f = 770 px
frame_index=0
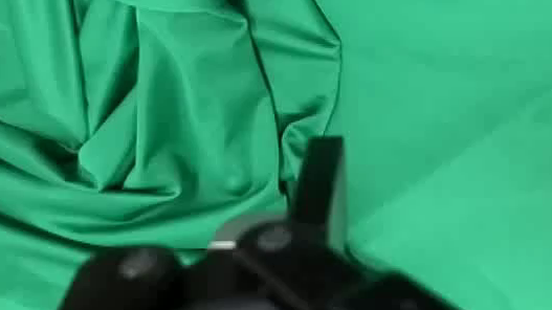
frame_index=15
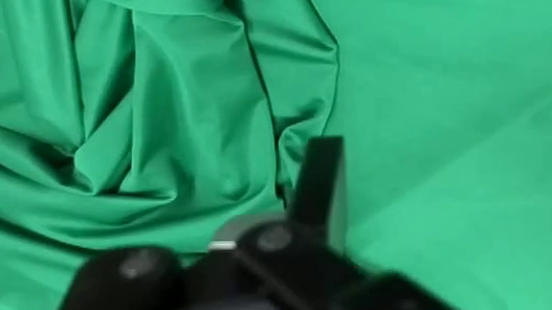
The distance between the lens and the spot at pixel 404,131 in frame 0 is 576mm.
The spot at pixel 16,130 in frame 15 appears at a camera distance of 643mm.
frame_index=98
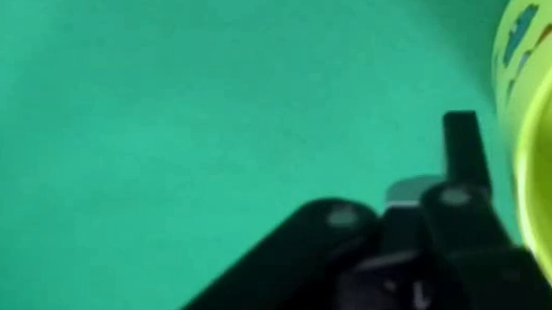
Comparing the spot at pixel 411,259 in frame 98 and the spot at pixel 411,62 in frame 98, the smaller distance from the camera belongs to the spot at pixel 411,259 in frame 98.
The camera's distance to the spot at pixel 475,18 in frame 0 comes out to 515mm.
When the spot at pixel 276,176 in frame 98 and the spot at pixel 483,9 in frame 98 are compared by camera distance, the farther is the spot at pixel 276,176 in frame 98.
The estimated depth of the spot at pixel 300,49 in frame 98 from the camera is 250mm.
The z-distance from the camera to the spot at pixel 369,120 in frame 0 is 579mm.
